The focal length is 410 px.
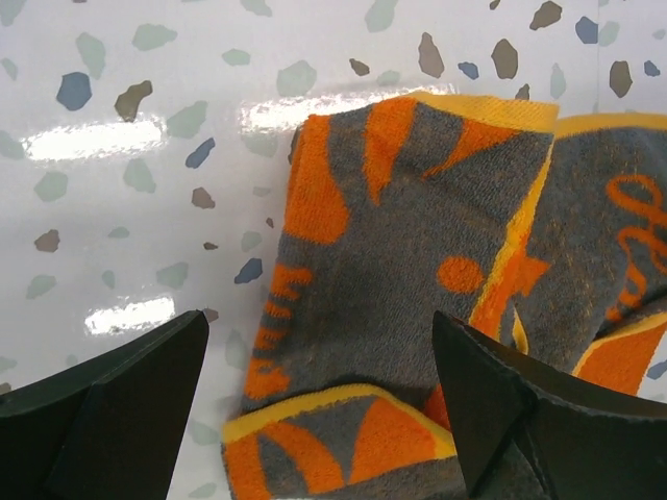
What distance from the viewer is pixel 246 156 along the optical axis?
18.4cm

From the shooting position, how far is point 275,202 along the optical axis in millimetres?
190

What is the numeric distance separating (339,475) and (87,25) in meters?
0.23

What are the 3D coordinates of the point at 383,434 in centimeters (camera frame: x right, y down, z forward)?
(2.1, 9.1, 20.3)

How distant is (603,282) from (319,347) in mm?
167

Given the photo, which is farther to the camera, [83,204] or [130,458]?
[83,204]

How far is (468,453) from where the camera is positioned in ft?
0.36

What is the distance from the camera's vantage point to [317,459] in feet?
0.65

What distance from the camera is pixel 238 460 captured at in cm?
18.9

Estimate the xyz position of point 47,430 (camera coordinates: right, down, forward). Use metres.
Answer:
(-0.049, 0.030, 0.067)

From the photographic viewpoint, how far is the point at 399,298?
19.4cm

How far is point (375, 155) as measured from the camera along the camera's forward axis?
0.578 feet

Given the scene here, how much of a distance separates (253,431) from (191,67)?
0.17 m

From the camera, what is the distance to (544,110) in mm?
168

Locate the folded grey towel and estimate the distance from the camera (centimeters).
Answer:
[406, 251], 18.9 centimeters

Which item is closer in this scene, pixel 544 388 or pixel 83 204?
pixel 544 388

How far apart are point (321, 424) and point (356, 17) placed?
0.632 feet
